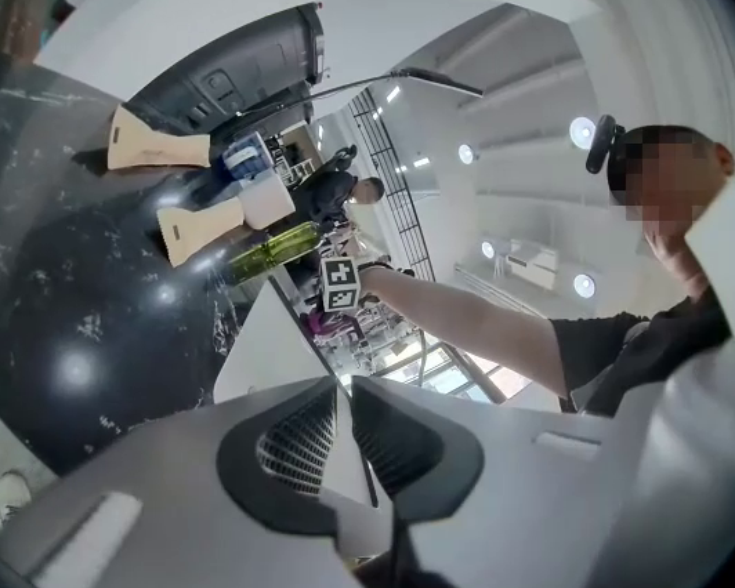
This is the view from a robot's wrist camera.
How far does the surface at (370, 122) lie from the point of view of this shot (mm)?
Roughly 4432 millimeters.
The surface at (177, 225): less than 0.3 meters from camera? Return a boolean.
True
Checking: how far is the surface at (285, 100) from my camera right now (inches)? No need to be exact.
Around 42 inches.
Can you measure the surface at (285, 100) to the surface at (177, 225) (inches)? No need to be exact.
Somewhere around 66 inches.
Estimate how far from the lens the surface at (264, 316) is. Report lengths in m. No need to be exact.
Maybe 0.29 meters.
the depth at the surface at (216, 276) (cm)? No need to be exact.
Maybe 19 centimeters.
